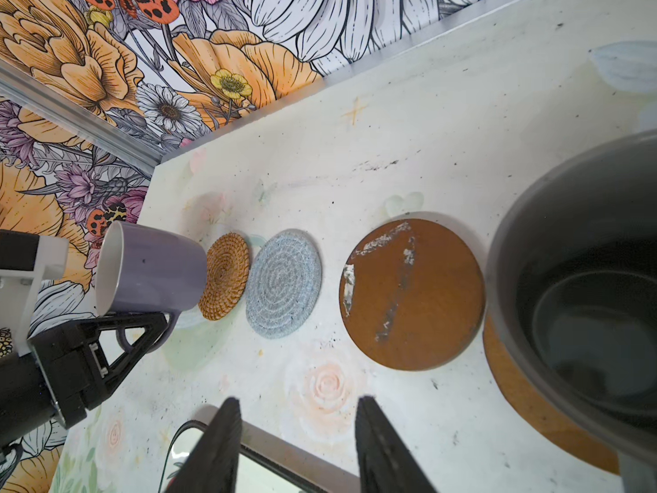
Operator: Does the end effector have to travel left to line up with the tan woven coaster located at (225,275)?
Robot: Yep.
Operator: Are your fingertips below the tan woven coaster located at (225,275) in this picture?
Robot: Yep.
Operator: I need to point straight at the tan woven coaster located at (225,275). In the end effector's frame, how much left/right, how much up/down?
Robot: Left by 88 millimetres / down by 119 millimetres.
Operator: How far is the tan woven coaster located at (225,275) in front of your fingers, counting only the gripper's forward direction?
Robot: 263 millimetres.
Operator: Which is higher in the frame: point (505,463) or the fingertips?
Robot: The fingertips.
